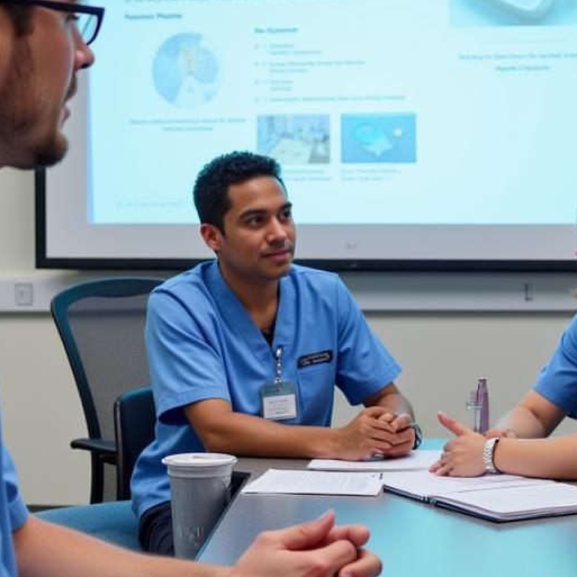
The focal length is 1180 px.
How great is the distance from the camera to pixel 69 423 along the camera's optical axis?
4.27m

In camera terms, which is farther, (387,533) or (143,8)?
(143,8)

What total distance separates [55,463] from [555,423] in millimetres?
2109

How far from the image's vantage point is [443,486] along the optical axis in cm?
206

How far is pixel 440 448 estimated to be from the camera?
258 centimetres

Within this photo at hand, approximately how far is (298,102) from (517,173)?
78 centimetres

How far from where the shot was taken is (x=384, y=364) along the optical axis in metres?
2.99

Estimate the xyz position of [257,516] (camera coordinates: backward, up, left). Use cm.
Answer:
(-185, -36, 5)

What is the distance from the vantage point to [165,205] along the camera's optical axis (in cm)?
411

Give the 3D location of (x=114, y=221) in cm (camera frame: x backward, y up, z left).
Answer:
(-415, 23, 60)

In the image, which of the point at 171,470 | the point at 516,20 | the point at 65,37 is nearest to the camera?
the point at 65,37

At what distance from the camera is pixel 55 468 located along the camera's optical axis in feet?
14.1

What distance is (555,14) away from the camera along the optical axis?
3828mm

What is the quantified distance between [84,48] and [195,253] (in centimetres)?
278

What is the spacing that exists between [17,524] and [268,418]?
1.30 m

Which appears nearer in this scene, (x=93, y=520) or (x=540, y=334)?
(x=93, y=520)

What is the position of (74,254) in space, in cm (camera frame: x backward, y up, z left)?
(-418, 12, 74)

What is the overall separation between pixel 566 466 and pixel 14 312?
2.59 meters

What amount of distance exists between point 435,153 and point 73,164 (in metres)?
1.25

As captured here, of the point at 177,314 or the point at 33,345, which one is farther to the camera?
the point at 33,345

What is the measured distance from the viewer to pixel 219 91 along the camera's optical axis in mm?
4072

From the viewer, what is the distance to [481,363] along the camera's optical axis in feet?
12.9

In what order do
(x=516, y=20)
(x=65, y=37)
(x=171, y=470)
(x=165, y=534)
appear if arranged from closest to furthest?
(x=65, y=37), (x=171, y=470), (x=165, y=534), (x=516, y=20)
